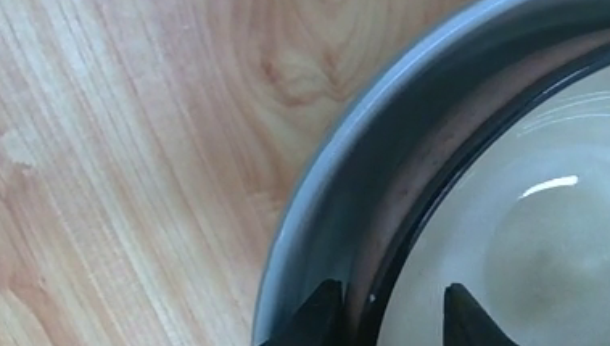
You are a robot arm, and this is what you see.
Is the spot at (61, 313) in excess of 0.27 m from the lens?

No

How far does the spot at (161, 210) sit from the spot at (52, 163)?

~0.030 m

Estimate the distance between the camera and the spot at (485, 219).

~0.173 m

